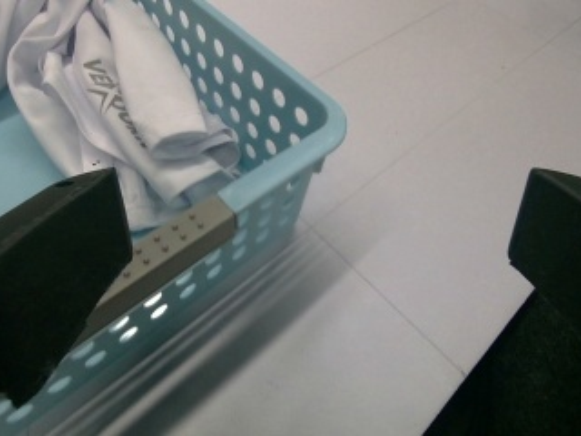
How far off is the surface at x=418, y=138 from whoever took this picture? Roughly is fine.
approx. 27 centimeters

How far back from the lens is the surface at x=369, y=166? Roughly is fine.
approx. 25 centimeters

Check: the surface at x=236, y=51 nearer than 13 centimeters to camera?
no

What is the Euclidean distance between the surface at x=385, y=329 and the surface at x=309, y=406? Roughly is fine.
approx. 5 centimeters

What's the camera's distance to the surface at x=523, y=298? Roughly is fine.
approx. 21 centimeters

